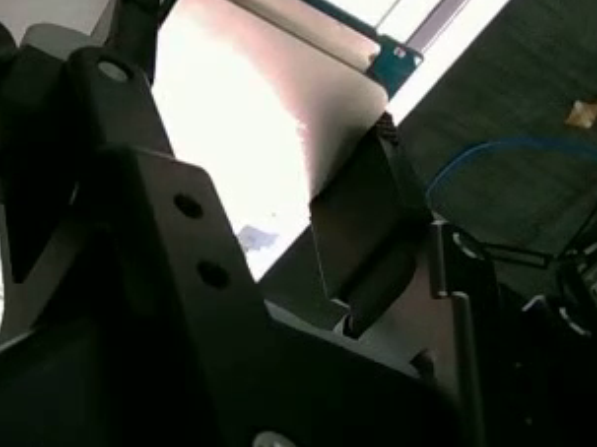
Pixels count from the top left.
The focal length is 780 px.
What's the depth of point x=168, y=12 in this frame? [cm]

approx. 13.1 cm

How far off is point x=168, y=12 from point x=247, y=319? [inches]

approx. 2.8 in

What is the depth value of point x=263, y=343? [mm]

approx. 77 mm

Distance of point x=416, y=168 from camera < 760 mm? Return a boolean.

false

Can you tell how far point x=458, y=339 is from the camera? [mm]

approx. 100 mm

